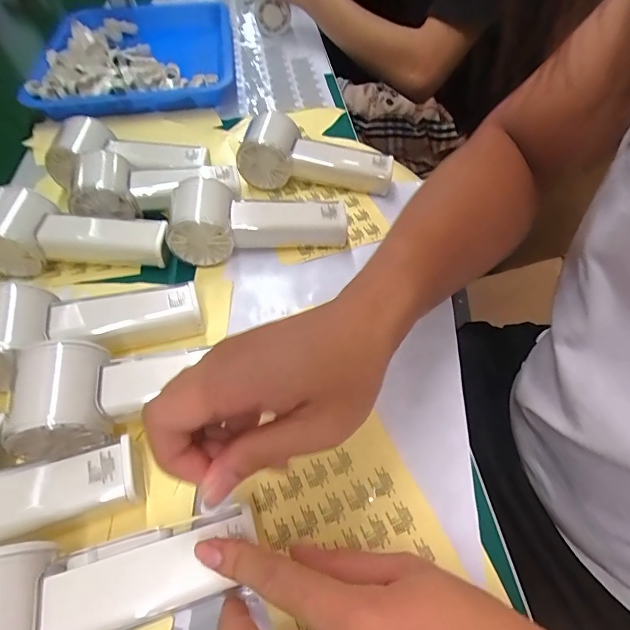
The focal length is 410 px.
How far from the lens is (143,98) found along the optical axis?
0.498m

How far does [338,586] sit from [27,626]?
0.464 ft

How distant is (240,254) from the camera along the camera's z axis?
0.361m

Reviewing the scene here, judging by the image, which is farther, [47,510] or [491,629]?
[47,510]

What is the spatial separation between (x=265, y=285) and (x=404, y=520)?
0.675 ft

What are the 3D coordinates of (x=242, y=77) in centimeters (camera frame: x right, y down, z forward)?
(-11.0, -36.4, 62.0)

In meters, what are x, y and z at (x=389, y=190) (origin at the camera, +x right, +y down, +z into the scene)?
(0.077, -0.128, 0.417)

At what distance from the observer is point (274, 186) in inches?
16.35

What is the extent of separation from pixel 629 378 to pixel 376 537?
0.179 metres

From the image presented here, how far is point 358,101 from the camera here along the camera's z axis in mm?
747

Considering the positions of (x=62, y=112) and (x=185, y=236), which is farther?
(x=62, y=112)

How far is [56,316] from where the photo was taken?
0.928 feet

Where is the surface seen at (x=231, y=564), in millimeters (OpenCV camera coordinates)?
(-39, 116, 189)

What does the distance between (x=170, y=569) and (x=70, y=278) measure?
26.3cm

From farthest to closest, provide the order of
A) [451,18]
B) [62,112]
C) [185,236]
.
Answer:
[451,18] > [62,112] > [185,236]

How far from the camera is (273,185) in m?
0.415

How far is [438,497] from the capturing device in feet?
0.816

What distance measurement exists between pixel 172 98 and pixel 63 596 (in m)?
0.523

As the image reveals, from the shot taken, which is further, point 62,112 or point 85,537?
point 62,112

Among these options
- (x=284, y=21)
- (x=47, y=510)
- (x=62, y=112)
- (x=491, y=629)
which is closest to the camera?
(x=491, y=629)

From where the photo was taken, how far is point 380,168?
1.338 ft

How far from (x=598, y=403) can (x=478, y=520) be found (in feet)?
0.365

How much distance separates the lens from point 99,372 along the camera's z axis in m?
0.256
